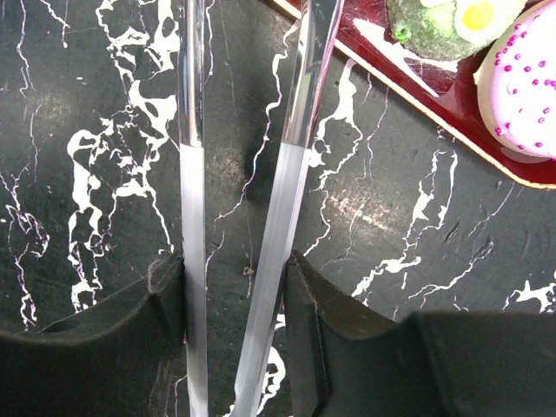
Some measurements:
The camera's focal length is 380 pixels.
### how far in front of the tool tip is the white donut, along the approach
Give it in cm. Roughly is fine. Return JSON.
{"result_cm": 4}

### side-to-side offset of the dark-red tray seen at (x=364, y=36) from fingertips
Give it in cm. Roughly is fine. Return JSON. Count right as positive.
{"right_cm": 6}

### need to line the fingers up with the white donut, which way, left or right? Return JSON.
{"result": "right"}

### Along the line the hand is pointing, how far ahead of the fingertips does the dark-red tray lie (cm)? Roughly is fine. Return JSON.
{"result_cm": 10}

